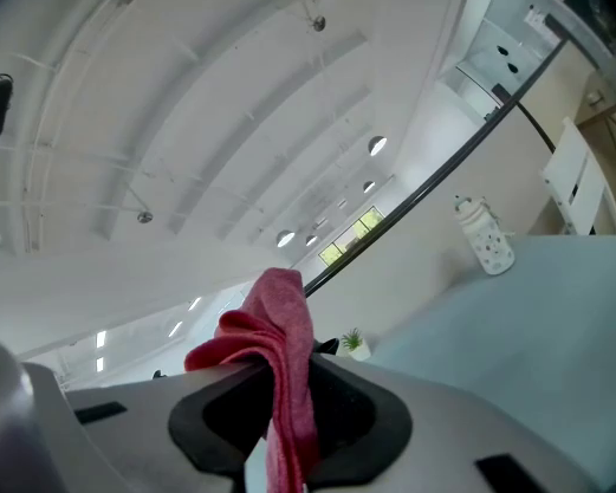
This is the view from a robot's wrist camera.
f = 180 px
Is the camera more than 5 metres away from the spot at <147, 268>? Write 1 for yes and 0 for no.
0

Quick check: how far is the spot at <136, 233> from the spot at <146, 272>? Answer in a sentence.
Measured point to point, the spot at <136, 233> and the spot at <146, 272> are 0.75 metres apart.

The spot at <317, 134> or the spot at <136, 233>, which one's closer? Answer in a sentence.
Of the spot at <136, 233> and the spot at <317, 134>, the lower depth value goes to the spot at <136, 233>.

The spot at <166, 367>: less than 2 metres from camera? Write 1 for yes and 0 for no.
0

How much more depth does the spot at <136, 296> have than the spot at <434, 326>? Answer in a sentence.
Depth-wise, the spot at <136, 296> exceeds the spot at <434, 326> by 1.52 metres.

Guess how far the spot at <146, 272> is from the lens. Answer in a sentence.
The distance from the camera to the spot at <146, 272> is 2.19 metres.

